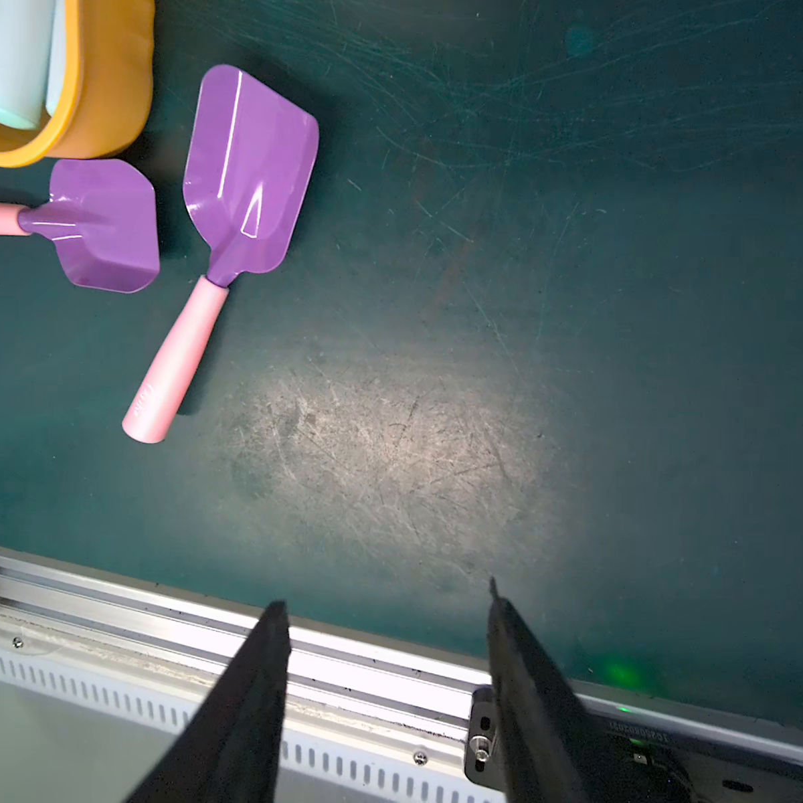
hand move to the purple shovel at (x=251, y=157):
0.07 m to the left, 0.08 m up, 0.20 m forward
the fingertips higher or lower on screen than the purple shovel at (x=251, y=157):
lower
